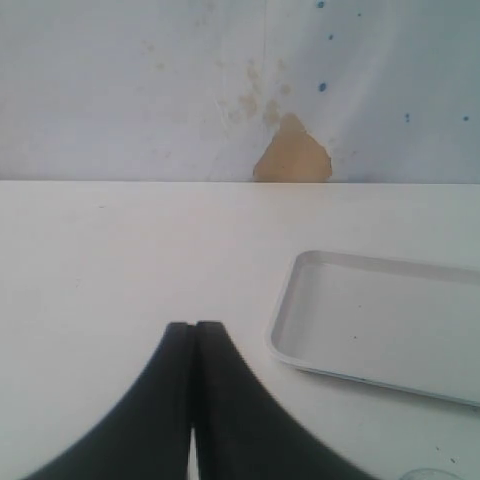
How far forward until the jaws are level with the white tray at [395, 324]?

Approximately 26.5 centimeters

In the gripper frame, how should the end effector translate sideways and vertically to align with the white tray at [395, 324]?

Right: 17.7 centimeters, down: 16.2 centimeters

